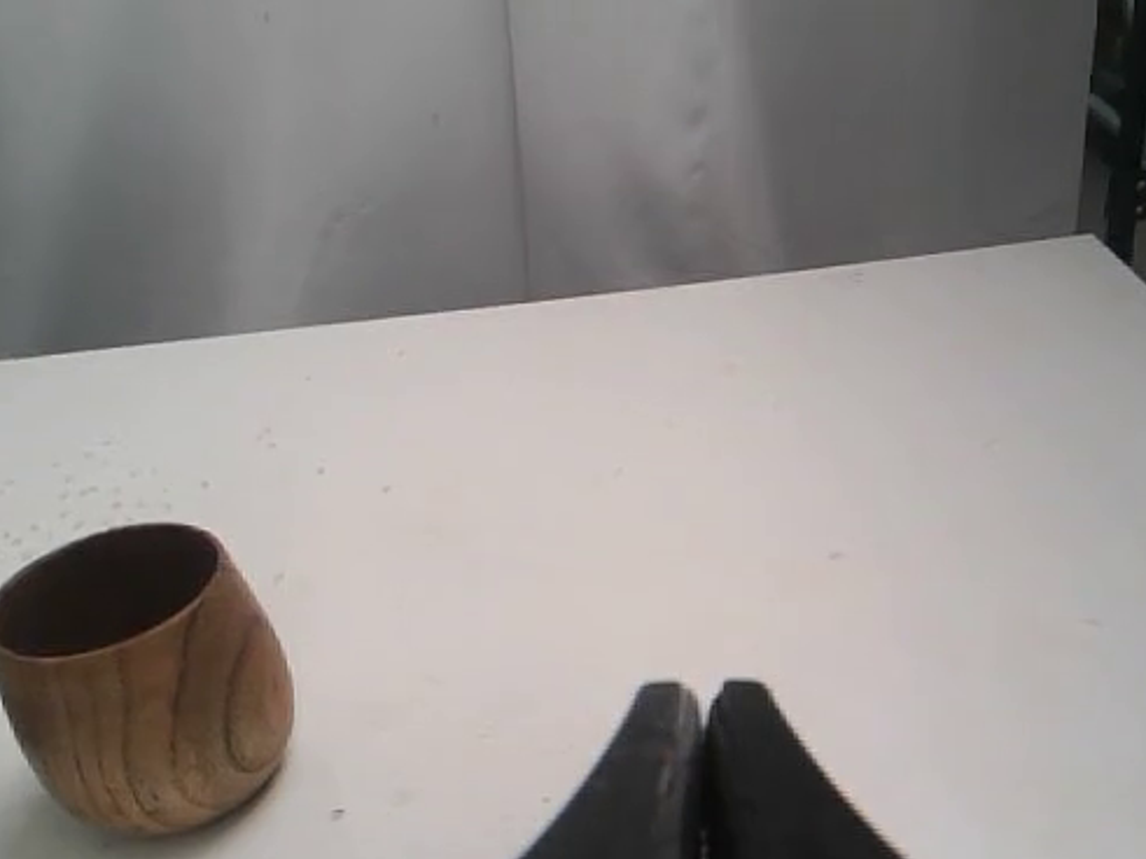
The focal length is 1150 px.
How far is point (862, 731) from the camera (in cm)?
37.2
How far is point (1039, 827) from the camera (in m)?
0.334
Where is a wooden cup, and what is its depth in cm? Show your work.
Position in the image: (148, 678)
Endpoints: (83, 540), (205, 825)
Apparent size = sqrt((205 - 83)**2 + (825 - 540)**2) = 310 px
True size ~ 9.6 cm
Distance from the camera = focal length * true size / apparent size = 1150 * 9.6 / 310 = 35.6 cm
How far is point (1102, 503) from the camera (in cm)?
46.8
